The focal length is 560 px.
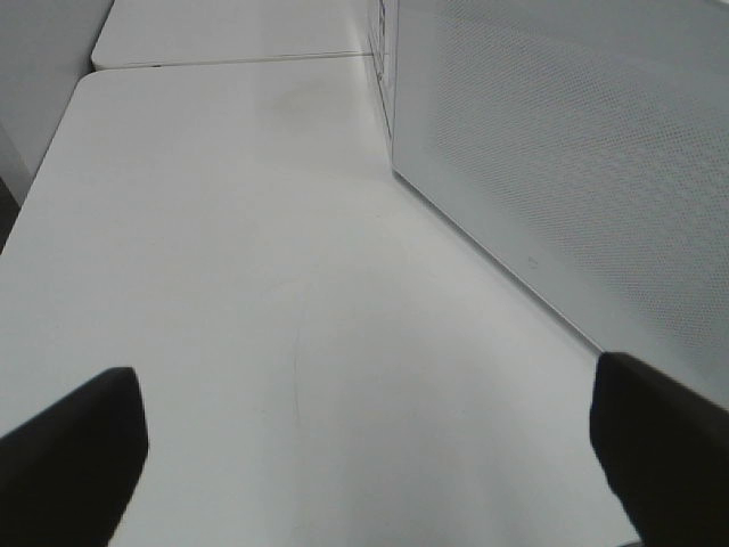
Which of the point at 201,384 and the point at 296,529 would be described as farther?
the point at 201,384

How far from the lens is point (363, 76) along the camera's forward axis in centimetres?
68.8

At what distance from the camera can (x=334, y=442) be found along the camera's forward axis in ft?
1.20

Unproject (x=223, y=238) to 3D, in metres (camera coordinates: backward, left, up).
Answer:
(-0.499, 0.123, 0.009)

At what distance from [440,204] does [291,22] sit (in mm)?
435

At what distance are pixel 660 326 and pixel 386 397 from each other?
181mm

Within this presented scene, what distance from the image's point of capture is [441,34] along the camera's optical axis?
0.42 m

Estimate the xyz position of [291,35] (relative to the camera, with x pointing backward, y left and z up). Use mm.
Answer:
(-773, 97, 291)

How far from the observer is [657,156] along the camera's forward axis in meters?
0.31

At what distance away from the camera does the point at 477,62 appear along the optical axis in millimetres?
405

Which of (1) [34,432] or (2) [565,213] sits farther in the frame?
(2) [565,213]

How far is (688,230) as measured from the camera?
30.7 centimetres

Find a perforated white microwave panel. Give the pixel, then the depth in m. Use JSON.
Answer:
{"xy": [570, 170], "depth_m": 0.364}

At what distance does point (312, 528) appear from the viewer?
0.33 m

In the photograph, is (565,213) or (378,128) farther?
(378,128)

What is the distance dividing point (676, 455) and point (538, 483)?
283mm

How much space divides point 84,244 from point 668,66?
1.509 feet

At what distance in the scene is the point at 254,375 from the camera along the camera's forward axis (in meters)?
0.40
